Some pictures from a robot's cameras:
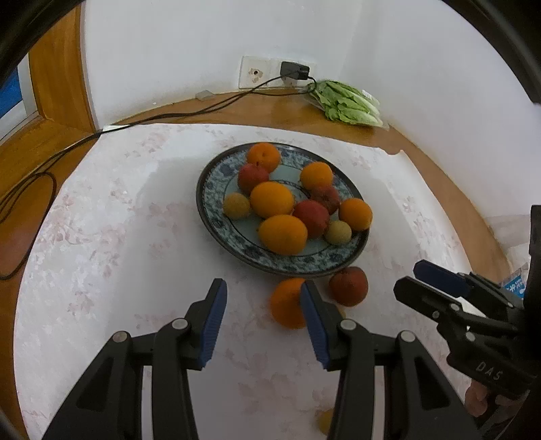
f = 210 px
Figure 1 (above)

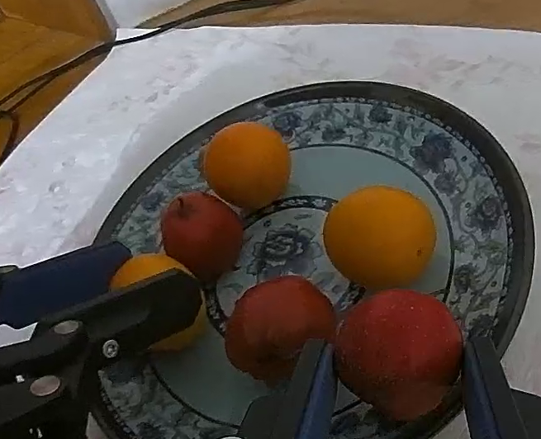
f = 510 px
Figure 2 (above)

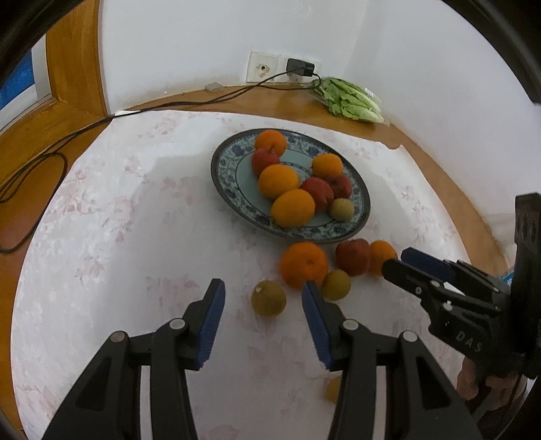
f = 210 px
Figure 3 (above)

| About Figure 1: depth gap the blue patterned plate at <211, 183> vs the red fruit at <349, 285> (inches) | 2.2 |
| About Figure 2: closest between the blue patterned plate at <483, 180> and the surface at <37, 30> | blue patterned plate at <483, 180> |
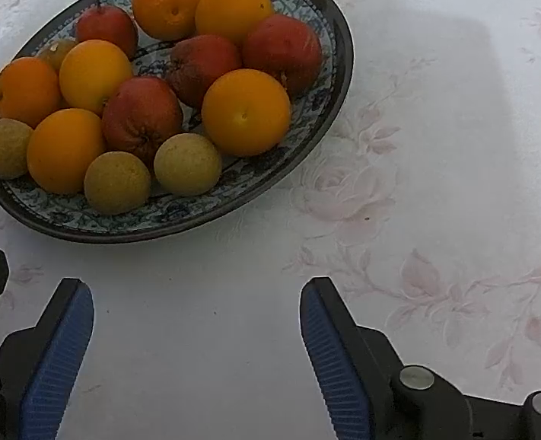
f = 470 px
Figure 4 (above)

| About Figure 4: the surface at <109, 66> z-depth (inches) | 7.0 |
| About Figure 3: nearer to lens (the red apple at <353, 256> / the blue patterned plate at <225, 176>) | red apple |
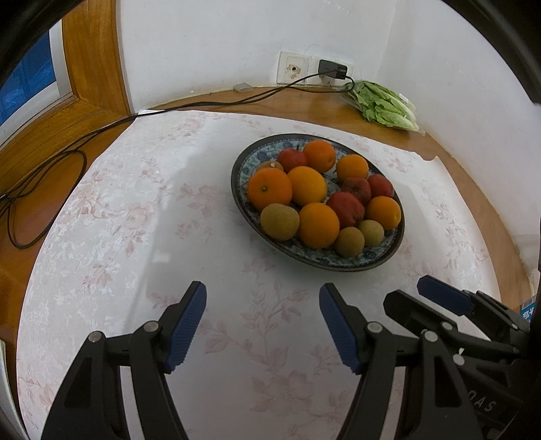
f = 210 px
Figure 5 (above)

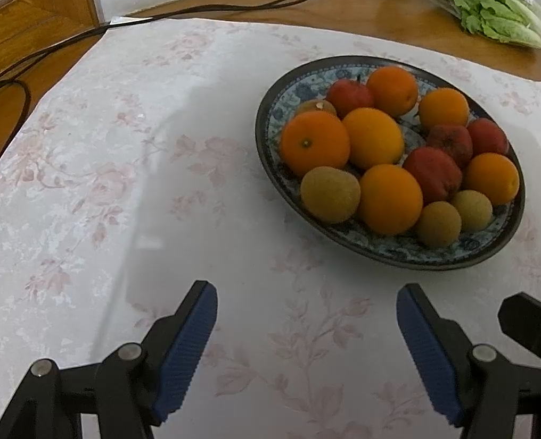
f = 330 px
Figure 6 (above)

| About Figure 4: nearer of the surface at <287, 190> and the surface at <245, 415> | surface at <245, 415> |
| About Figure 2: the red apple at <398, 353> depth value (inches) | 4.1 |
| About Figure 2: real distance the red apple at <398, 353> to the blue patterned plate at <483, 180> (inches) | 3.5 |
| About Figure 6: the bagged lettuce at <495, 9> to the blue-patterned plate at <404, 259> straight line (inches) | 16.9 |
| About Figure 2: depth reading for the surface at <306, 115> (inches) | 9.0 |
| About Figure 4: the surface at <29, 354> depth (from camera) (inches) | 3.2 |
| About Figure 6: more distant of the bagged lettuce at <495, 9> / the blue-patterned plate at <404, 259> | bagged lettuce |
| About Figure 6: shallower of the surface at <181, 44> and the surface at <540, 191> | surface at <540, 191> |
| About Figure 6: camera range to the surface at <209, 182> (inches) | 7.1 |
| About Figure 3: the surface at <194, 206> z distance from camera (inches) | 7.1 |
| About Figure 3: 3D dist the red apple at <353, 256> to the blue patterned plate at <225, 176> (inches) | 5.4 |
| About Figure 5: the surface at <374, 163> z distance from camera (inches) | 10.0 |
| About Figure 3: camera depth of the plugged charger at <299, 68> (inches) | 15.8 |
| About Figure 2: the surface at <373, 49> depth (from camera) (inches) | 10.9 |
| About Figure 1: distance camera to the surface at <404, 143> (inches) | 17.9 |
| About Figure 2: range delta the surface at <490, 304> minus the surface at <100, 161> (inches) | -6.3 |
